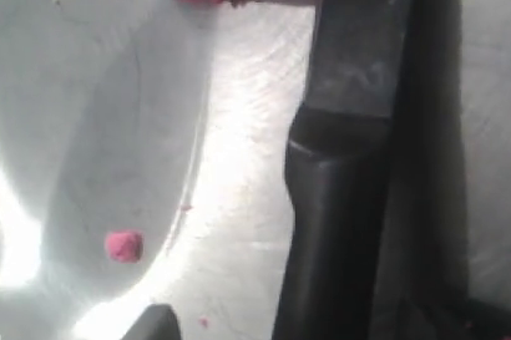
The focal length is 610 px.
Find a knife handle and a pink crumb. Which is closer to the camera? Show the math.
Knife handle: pixel (338, 162), depth ~ 10.0 cm
Pink crumb: pixel (124, 244), depth ~ 16.0 cm
Depths: 10.0 < 16.0
Answer: knife handle
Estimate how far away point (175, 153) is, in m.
0.148
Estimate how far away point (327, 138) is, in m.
0.103
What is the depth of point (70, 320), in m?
0.170
